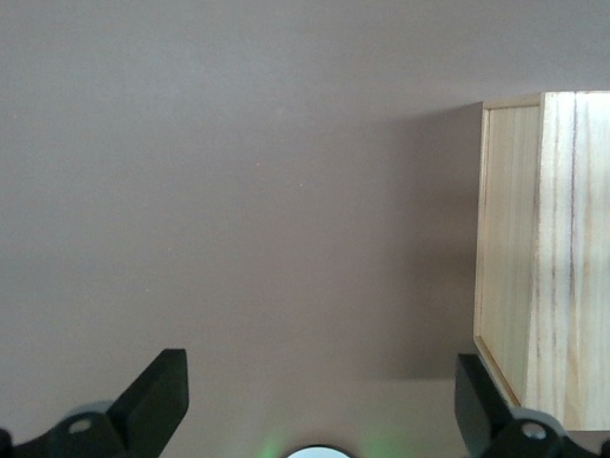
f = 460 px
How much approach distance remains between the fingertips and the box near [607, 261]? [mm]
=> The box near [607, 261] is 271 mm ahead.
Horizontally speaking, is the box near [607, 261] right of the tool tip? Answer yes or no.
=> yes
